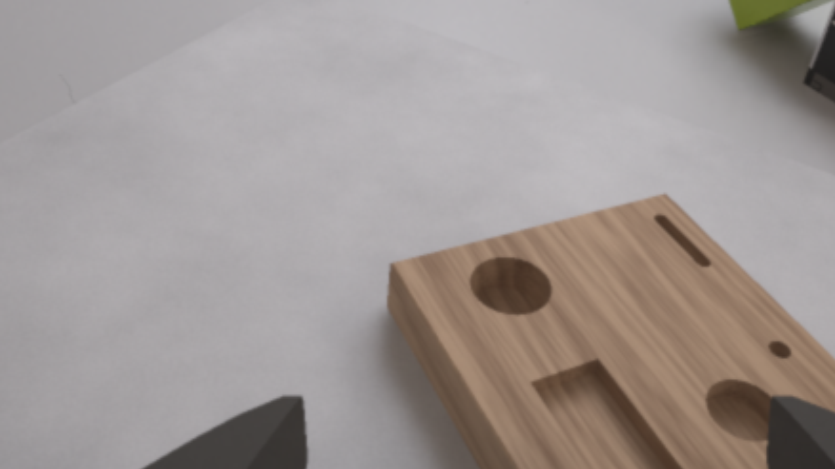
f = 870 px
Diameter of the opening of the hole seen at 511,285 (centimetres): 2 cm
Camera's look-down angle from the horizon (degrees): 41 deg
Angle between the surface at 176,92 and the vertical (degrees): 90 deg
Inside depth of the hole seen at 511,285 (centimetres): 1 cm
